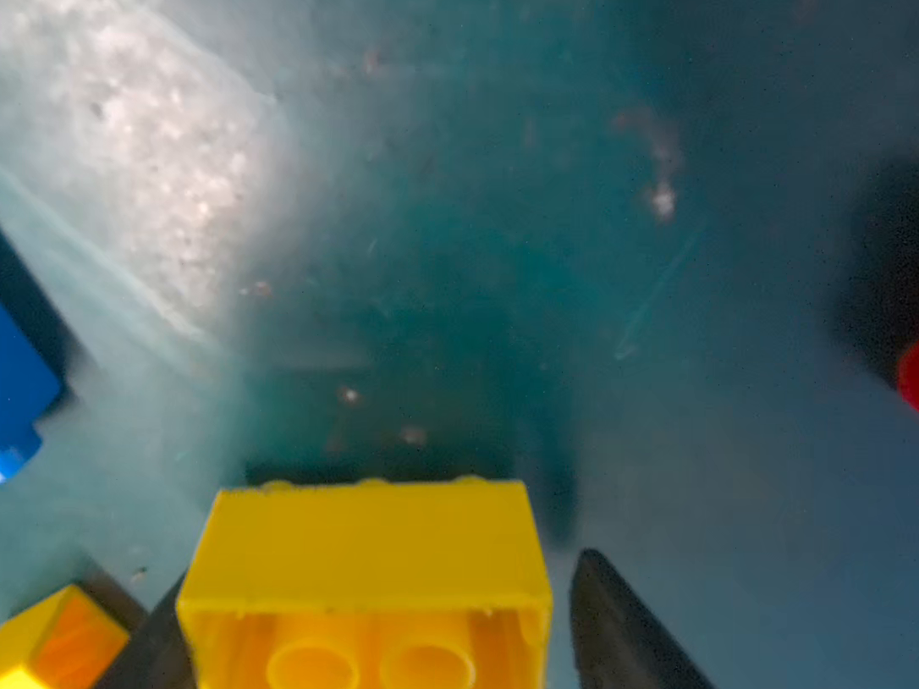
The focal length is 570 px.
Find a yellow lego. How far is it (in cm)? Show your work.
Location: (365, 664)
Edge pixels: (181, 629), (551, 619)
Size in the image = √((551 − 181)² + (629 − 619)²) = 370 px
Real size ≈ 4.8 cm
Depth = focal length × real size / size in the image = 570 × 4.8 / 370 = 7.4 cm
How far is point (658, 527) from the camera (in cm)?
9.9
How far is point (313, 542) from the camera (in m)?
0.08
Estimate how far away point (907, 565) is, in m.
0.10
